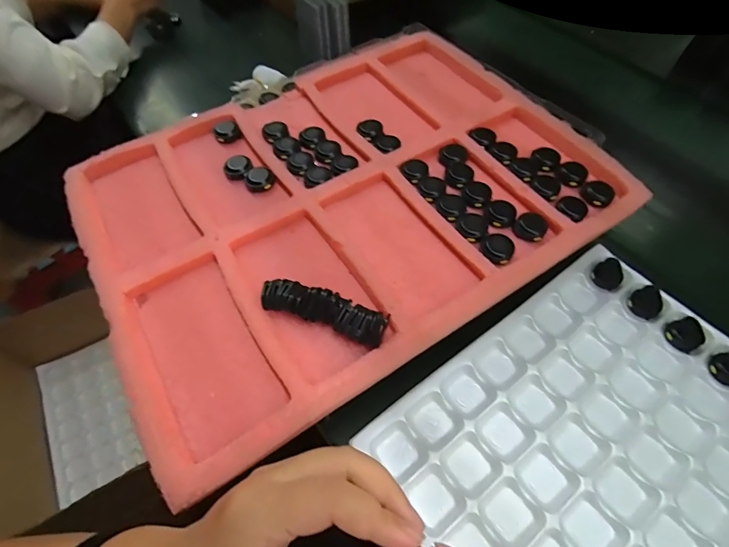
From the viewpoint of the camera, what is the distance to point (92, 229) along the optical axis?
381mm

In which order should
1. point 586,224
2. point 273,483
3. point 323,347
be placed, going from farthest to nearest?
point 586,224, point 323,347, point 273,483

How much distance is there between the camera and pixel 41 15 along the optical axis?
718mm

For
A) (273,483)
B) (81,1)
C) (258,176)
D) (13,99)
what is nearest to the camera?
(273,483)

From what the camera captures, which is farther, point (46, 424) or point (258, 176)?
point (46, 424)

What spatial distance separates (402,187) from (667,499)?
0.348 metres

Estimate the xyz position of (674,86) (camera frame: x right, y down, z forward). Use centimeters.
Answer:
(58.8, -35.5, 74.3)

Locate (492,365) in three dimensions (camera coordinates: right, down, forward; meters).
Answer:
(0.125, 0.090, 0.382)

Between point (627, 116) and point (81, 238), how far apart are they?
983mm

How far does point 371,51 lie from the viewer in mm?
531

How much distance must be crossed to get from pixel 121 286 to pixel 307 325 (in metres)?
0.168

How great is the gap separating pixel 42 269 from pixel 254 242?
2.317 ft

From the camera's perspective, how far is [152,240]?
0.377 meters

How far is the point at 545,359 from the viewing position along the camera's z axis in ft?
1.254

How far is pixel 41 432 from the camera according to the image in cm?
75.4

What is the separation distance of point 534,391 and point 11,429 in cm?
87.6

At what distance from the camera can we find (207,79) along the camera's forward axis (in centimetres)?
85.5

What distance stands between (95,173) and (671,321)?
2.055ft

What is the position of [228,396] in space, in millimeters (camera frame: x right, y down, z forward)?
(-105, 94, 302)

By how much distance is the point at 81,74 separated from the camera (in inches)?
22.62

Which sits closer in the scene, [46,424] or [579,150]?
[579,150]

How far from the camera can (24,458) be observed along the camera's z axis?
0.724 metres

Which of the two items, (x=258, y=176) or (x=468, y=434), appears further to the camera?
(x=258, y=176)
